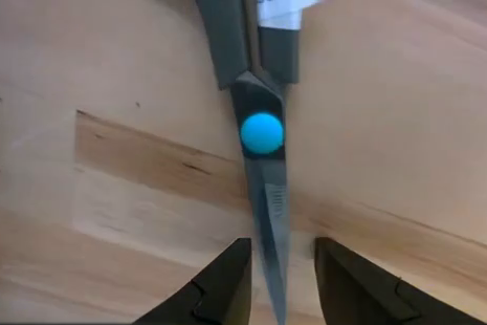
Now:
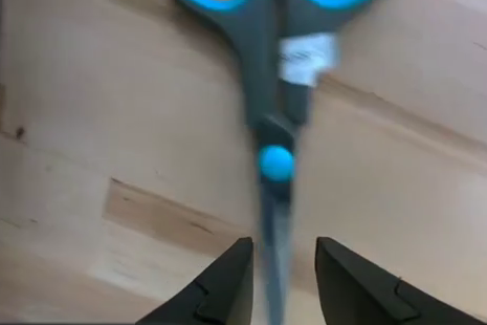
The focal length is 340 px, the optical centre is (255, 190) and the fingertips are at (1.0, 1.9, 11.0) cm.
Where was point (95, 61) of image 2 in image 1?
out of view
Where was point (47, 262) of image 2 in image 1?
[20, 217]
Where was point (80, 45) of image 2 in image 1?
out of view
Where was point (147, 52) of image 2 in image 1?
out of view
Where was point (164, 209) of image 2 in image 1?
[147, 147]
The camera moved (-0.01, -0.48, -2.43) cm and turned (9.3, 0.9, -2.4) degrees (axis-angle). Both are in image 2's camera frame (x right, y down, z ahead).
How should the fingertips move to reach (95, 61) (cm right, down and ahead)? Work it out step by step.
Same point in image 1: out of view, so can't triangulate
Depth ≈ 11.3 cm
Right of the camera = (x - centre x) × depth / focal length = (95 - 255) × 11.3 / 340 = -5.3 cm
Down from the camera = (y - centre y) × depth / focal length = (61 - 190) × 11.3 / 340 = -4.3 cm
Offset = (right, down, depth) - fingertips = (-5.3, -4.3, 11.3) - (1.0, 1.9, 11.0) = (-6.3, -6.2, 0.3) cm
If I closed now, would that point be between the fingertips? no
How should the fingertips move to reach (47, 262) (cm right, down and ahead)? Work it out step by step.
Same point in image 1: (20, 217)
Lens distortion: small
Without the rotation = (20, 217) rotated by (-9.3, -0.9, 2.4) degrees = (4, 264)
Disparity in x = 4 - 47 = -43 px
Pixels from centre = 4 - 255 = -251 px
Depth = (focal length × move right - pixels from centre × move ahead) / disparity = (340 × (-0.01) - (-251) × (-2.43)) / (-43) = (-3.4 - 609.93) / (-43) = -613.33 / (-43) = 14.3 cm
Right of the camera = (x - centre x) × depth / focal length = (47 - 255) × 14.3 / 340 = -8.7 cm
Down from the camera = (y - centre y) × depth / focal length = (262 - 190) × 14.3 / 340 = 3.0 cm
Offset = (right, down, depth) - fingertips = (-8.7, 3.0, 14.3) - (1.0, 1.9, 11.0) = (-9.7, 1.1, 3.3) cm
If I closed now, would that point be between the fingertips? no
